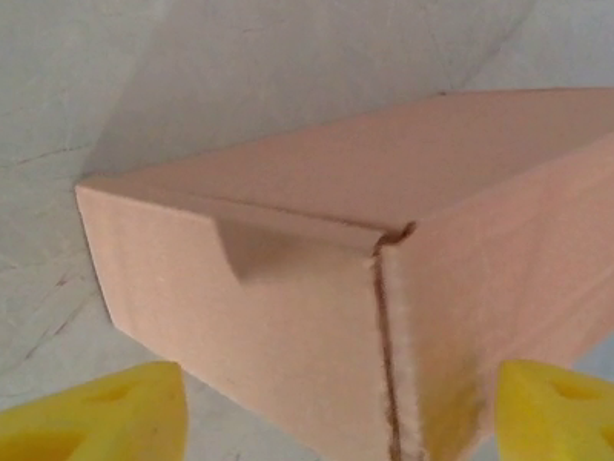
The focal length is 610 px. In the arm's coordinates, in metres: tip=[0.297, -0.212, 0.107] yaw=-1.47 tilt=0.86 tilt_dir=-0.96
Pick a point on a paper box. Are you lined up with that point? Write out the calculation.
Paper box: at (467, 209)
Going straight down, the gripper lands at: (340, 393)
Gap right in the image ~ 0.016 m
Gap up in the image ~ 0.028 m
Image right, in the arm's axes = (cos(yaw), sin(yaw)) = (cos(-1.47), sin(-1.47)) = (0.101, -0.995)
Image up, in the arm's axes = (-sin(yaw), cos(yaw)) = (0.995, 0.101)
Move = gap right * image right + gap up * image up = 0.016 * (0.101, -0.995) + 0.028 * (0.995, 0.101) = (0.029, -0.013) m
New position = tip + move = (0.297, -0.212) + (0.029, -0.013) = (0.326, -0.225) m
Length of the move = sqrt(0.029**2 + (-0.013)**2) = 0.032 m
Lined up (within 0.02 m)? 0.032 >= 0.02, so no
